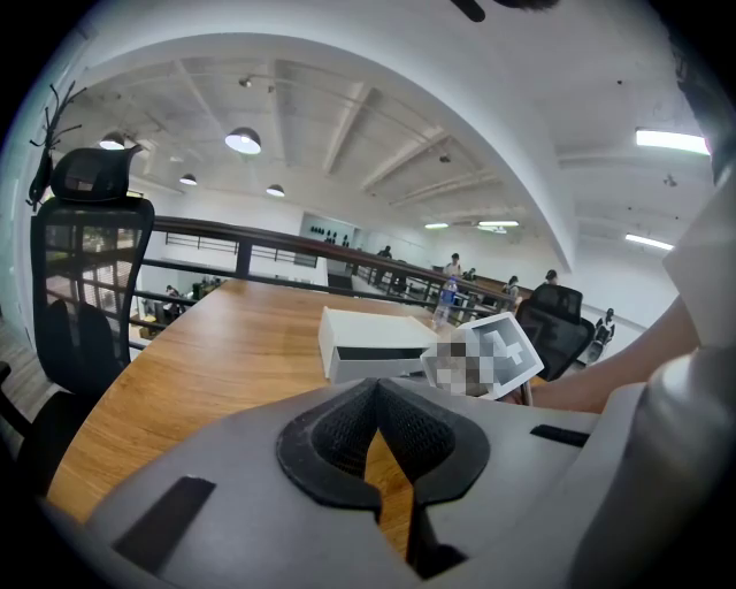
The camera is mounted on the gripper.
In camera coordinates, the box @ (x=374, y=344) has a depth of 30 centimetres.
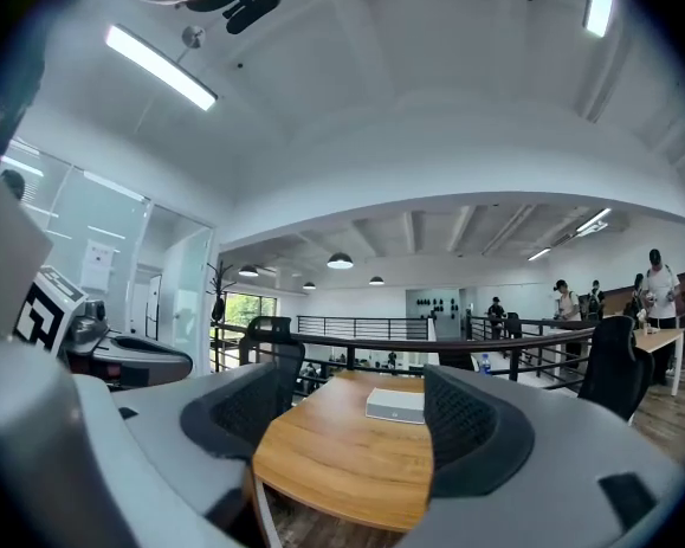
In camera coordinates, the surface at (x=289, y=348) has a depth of 109 centimetres.
